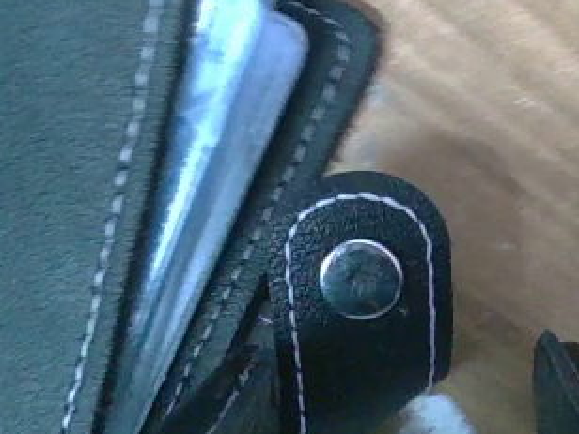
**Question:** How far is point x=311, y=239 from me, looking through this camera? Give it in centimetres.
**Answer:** 8.5 centimetres

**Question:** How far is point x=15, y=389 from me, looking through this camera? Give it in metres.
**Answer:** 0.094 metres

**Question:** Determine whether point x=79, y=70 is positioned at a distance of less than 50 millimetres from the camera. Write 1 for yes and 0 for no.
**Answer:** 0

